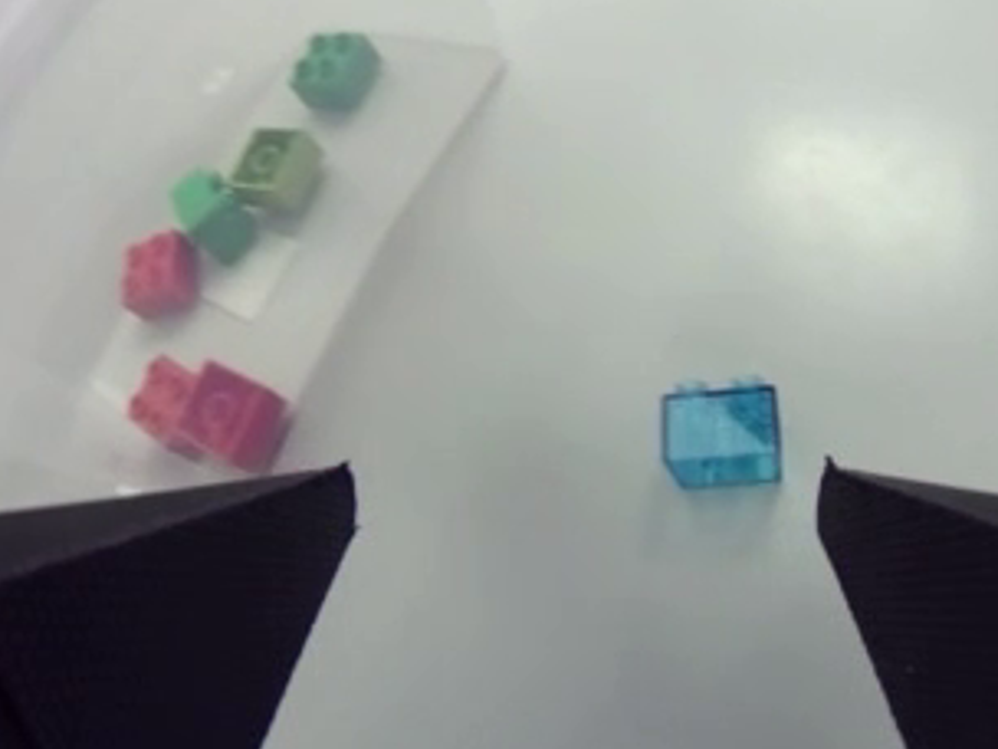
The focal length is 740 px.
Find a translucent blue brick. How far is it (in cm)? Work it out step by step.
Pixel: (720, 438)
Endpoints: (661, 436), (779, 436)
Apparent span = 779 - 661 = 118 px
Actual span ≈ 3.1 cm
Distance from the camera = focal length * actual span / apparent span = 740 * 3.1 / 118 = 19.4 cm
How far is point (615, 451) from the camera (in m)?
0.229
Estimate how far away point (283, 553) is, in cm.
8.1
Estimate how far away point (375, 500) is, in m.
0.242
